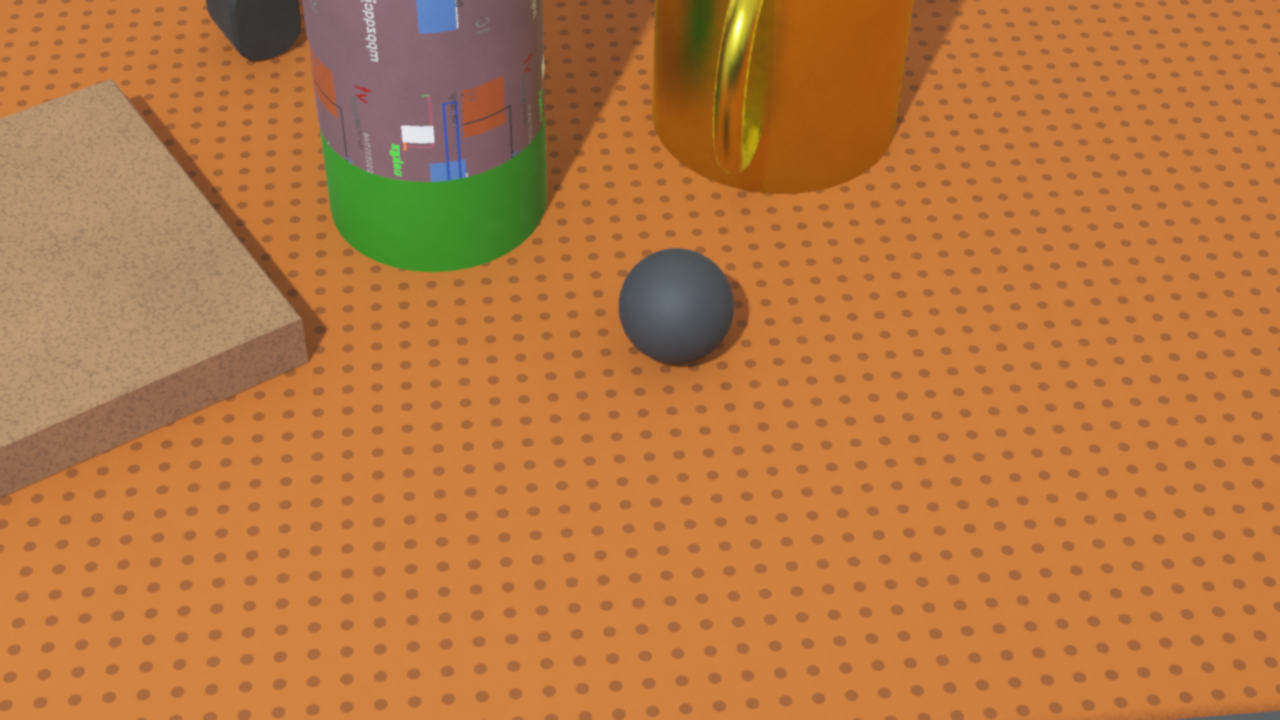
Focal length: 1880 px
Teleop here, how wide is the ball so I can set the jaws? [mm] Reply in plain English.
Around 36mm, I'd say.
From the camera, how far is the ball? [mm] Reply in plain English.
I'd say 582mm.
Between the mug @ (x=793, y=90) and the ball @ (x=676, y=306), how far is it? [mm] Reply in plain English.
About 100mm.
